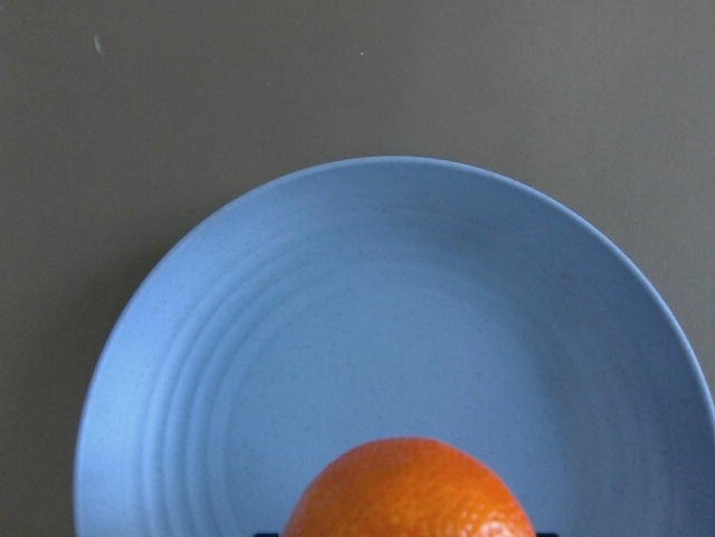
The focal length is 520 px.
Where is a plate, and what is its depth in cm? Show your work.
Location: (375, 297)
Opposite edges: (106, 346), (688, 346)
Size in pixels = 688 - 106 = 582 px
Actual size ≈ 21.6 cm
Distance from the camera = focal length · actual size / size in pixels = 520 · 21.6 / 582 = 19.3 cm
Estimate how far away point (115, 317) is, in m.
0.223
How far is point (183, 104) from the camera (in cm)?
23.8
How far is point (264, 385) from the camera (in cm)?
21.1
